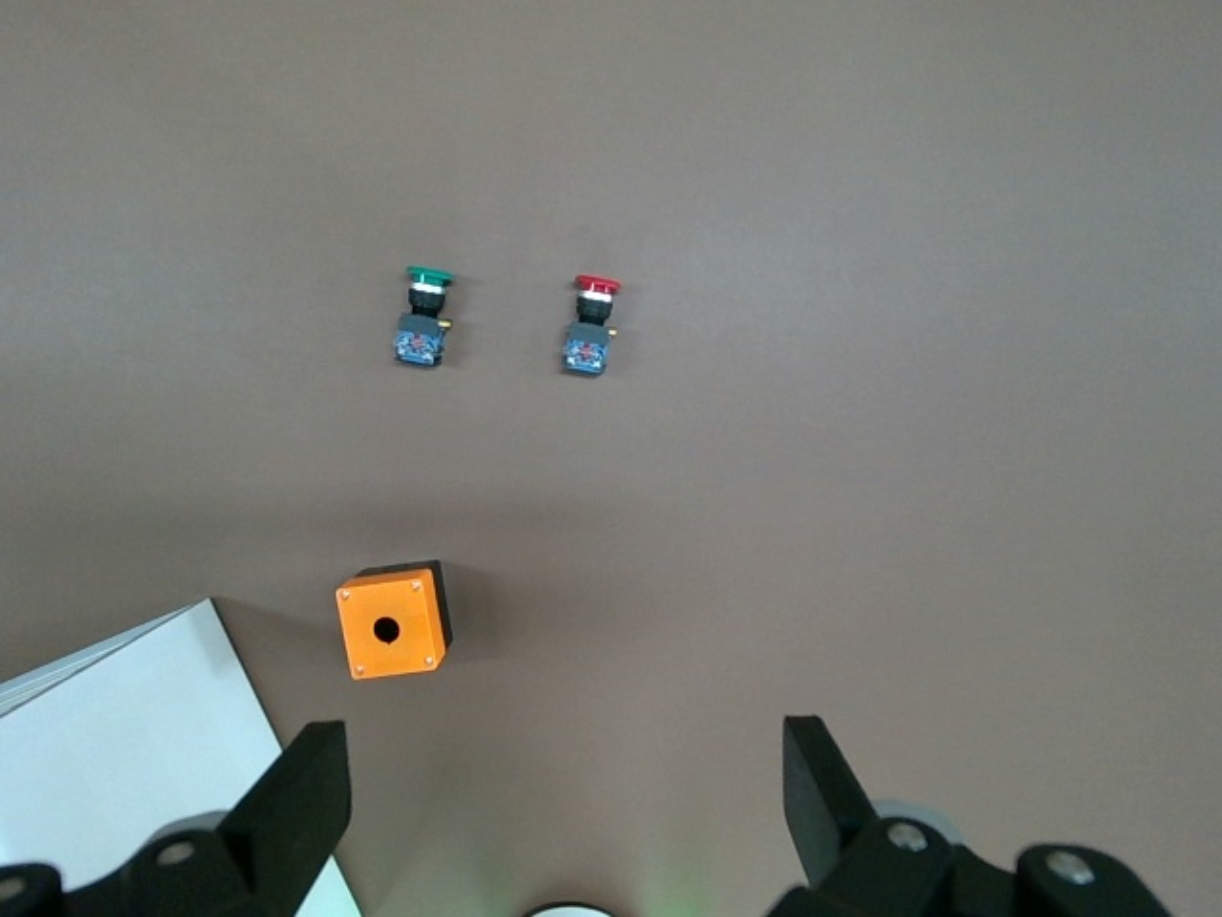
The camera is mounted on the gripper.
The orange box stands 6.3 centimetres high.
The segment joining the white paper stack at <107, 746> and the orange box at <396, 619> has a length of 20.4 centimetres.
